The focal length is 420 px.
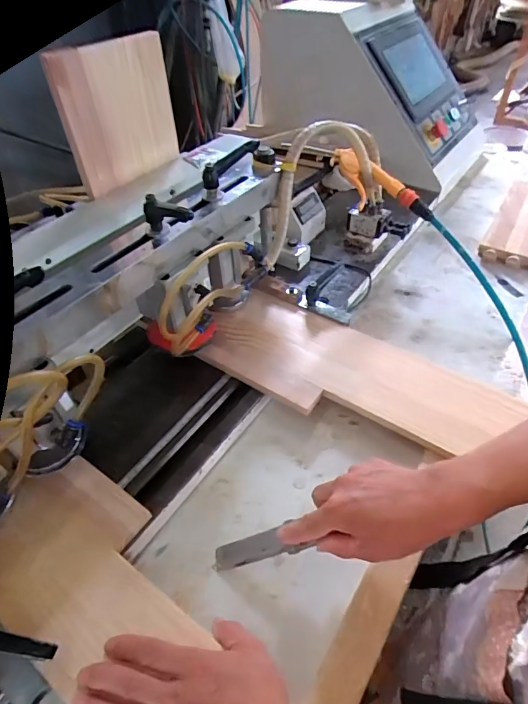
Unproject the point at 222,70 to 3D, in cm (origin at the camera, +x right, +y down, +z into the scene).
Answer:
(-14.6, -98.8, 146.9)

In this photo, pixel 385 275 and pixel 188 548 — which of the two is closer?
pixel 188 548

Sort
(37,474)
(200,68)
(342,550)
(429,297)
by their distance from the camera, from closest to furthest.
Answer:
1. (342,550)
2. (37,474)
3. (429,297)
4. (200,68)

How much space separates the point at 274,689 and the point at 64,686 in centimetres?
17.3

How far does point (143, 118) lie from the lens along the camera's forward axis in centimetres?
54.0

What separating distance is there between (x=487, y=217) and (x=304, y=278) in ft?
1.556

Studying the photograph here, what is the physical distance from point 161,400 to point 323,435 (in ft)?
0.722

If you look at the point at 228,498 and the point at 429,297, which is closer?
the point at 228,498

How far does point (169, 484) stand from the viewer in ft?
1.565

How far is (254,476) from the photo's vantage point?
19.85 inches

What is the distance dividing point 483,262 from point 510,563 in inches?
23.49

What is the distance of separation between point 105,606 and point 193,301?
33.4 centimetres

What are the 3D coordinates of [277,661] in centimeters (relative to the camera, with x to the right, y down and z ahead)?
(1.2, 27.2, 36.7)

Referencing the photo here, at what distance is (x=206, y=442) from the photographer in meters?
0.512

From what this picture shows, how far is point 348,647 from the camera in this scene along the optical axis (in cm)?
36.9

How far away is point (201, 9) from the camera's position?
1.273 meters

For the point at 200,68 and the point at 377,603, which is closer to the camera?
the point at 377,603

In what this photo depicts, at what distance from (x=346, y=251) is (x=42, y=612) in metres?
0.678

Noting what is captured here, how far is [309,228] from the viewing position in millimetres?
774

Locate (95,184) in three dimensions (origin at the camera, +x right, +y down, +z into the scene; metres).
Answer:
(-0.214, -0.213, 0.531)

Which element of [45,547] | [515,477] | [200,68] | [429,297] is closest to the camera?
[515,477]

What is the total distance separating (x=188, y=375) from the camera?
1.929 ft

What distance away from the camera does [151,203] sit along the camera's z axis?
1.523ft
